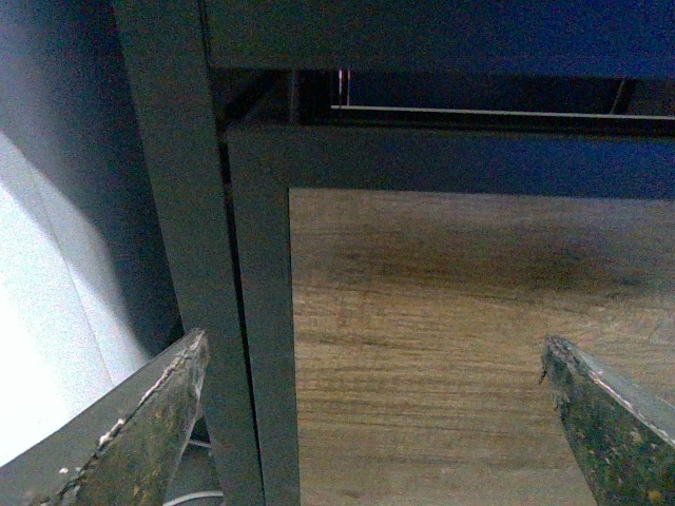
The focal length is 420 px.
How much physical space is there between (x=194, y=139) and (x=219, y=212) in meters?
0.039

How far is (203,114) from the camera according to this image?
182 mm

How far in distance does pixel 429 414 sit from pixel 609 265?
164 millimetres

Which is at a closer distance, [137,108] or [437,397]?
[137,108]

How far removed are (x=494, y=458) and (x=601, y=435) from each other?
0.306m

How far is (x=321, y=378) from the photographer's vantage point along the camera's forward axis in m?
0.298

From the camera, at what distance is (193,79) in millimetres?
172

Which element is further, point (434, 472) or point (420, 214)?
point (434, 472)

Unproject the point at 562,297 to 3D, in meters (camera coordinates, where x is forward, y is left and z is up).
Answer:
(0.255, -0.137, -0.024)

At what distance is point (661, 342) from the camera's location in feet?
0.886

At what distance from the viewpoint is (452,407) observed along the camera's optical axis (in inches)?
12.38

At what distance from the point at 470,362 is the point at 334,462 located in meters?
0.152

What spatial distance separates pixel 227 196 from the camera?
212 millimetres

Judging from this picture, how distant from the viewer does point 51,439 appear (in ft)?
0.212

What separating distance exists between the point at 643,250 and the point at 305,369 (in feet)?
0.714

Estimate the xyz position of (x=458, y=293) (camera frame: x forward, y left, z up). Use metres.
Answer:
(0.254, -0.073, -0.022)

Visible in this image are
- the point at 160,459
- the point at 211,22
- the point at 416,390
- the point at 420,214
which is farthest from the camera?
the point at 416,390

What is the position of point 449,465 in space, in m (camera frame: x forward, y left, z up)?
(0.353, -0.095, -0.175)

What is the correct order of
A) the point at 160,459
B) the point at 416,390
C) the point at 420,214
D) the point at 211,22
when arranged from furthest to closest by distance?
the point at 416,390 > the point at 420,214 > the point at 211,22 > the point at 160,459

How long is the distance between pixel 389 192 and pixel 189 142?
98 millimetres

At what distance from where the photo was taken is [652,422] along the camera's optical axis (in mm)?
70

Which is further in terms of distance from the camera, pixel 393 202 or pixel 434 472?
pixel 434 472

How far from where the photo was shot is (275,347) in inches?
10.65
